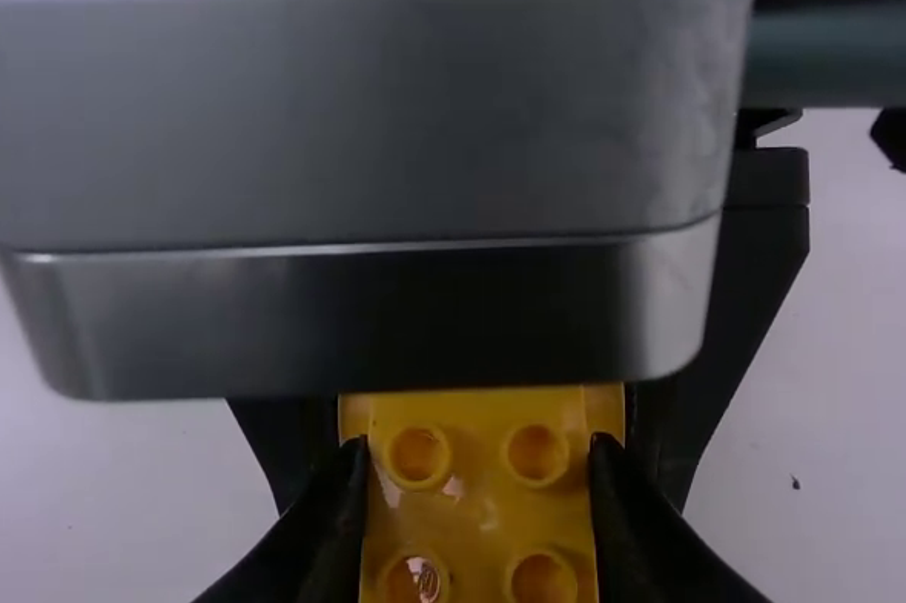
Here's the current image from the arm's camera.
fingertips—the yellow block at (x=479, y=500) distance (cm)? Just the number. 1.2
